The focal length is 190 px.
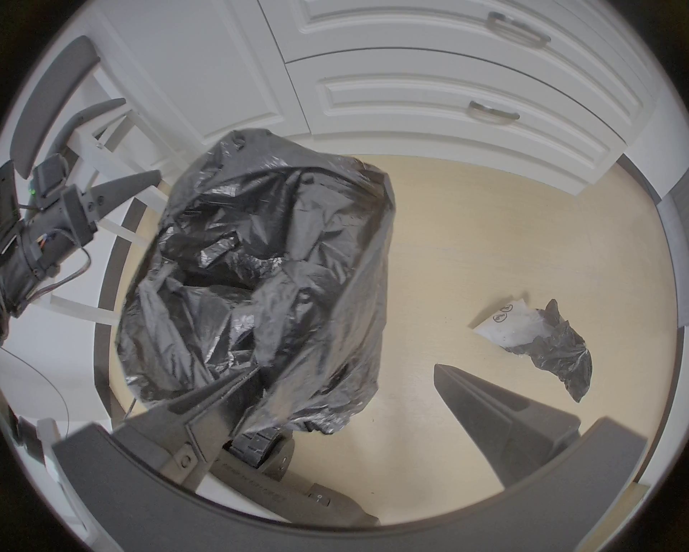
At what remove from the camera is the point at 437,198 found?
1.210 ft

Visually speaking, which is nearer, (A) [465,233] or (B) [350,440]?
(B) [350,440]

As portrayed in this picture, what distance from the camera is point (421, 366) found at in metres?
0.289

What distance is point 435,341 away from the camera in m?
0.297

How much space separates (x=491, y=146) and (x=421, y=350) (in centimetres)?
47.5

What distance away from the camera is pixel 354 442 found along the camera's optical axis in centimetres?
26.6

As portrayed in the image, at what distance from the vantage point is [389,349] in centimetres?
30.8

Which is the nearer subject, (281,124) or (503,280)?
(503,280)

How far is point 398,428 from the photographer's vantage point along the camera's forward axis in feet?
0.862

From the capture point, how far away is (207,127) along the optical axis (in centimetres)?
34.9

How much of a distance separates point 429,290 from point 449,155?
344 mm

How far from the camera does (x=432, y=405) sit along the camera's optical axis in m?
0.265

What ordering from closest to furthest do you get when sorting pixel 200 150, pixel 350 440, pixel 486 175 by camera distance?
pixel 350 440
pixel 486 175
pixel 200 150

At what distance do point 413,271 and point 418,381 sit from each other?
197mm

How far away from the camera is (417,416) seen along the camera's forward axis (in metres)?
0.264

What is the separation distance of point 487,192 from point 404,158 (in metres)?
0.220

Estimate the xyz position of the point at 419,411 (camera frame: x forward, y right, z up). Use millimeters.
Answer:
(266, 131, -233)

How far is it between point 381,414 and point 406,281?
0.244 m

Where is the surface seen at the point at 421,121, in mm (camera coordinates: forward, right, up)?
(302, 163, 323)

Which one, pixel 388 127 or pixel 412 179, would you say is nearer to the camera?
pixel 388 127

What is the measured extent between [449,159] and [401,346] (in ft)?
1.493

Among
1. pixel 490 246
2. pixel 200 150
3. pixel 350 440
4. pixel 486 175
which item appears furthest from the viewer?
pixel 200 150

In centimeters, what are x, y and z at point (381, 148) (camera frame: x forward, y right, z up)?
(40.6, 9.4, 31.9)
